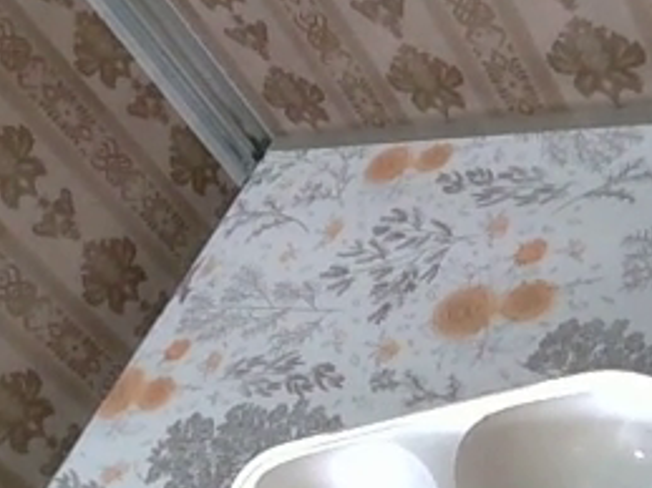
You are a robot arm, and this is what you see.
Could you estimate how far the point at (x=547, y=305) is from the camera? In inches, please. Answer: Roughly 22.9 in.
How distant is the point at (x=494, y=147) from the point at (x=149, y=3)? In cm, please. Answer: Roughly 32.8 cm.
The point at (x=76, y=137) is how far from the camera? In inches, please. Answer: Roughly 31.9 in.
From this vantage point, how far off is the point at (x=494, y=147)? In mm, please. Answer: Roughly 706 mm.
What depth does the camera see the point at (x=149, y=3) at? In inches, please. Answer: Roughly 32.7 in.
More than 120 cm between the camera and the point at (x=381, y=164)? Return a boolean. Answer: False
